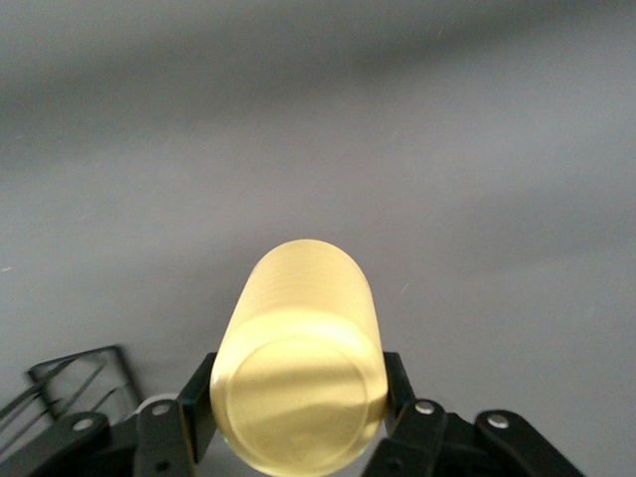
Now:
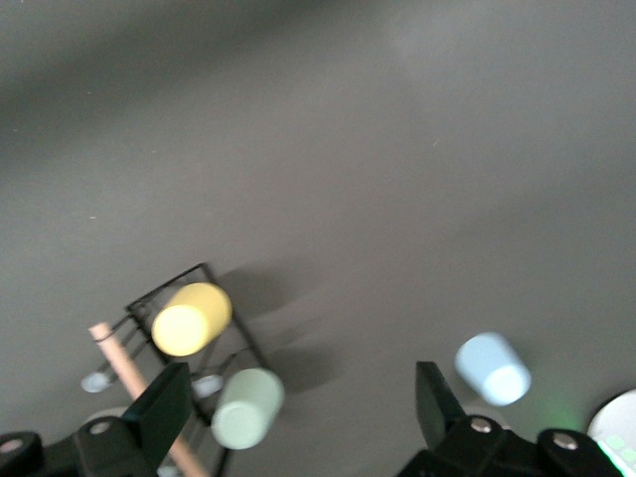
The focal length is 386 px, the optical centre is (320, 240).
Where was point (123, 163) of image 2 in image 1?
[45, 224]
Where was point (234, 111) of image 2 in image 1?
[176, 200]
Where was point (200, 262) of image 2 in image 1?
[112, 346]
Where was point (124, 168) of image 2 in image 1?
[45, 229]
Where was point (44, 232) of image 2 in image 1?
out of view
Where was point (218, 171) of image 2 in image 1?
[147, 259]
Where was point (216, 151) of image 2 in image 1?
[149, 238]
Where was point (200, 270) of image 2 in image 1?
[111, 354]
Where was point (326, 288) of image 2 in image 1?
hidden
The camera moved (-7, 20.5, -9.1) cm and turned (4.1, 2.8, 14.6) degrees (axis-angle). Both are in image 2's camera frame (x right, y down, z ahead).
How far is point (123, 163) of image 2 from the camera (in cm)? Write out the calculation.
Same point in image 1: (45, 224)
Lens distortion: small
Corrected for the turn = (45, 224) rotated by (-4.1, -2.8, -14.6) degrees = (23, 327)
Shift in y = 327 - 163 = 164 px
Pixels from centre = 327 - 240 = 87 px
Depth = (focal length × move down - pixels from centre × move ahead) / shift = (386 × 20.5 - 87 × (-9.1)) / 164 = (7913 - (-791.7)) / 164 = 8704.7 / 164 = 53.1 cm
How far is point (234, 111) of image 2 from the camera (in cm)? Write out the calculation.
Same point in image 1: (176, 200)
Lens distortion: small
Corrected for the turn = (176, 200) rotated by (-4.1, -2.8, -14.6) degrees = (152, 268)
Shift in y = 268 - 111 = 157 px
Pixels from centre = 268 - 240 = 28 px
Depth = (focal length × move down - pixels from centre × move ahead) / shift = (386 × 20.5 - 28 × (-9.1)) / 157 = (7913 - (-254.8)) / 157 = 8167.8 / 157 = 52.0 cm
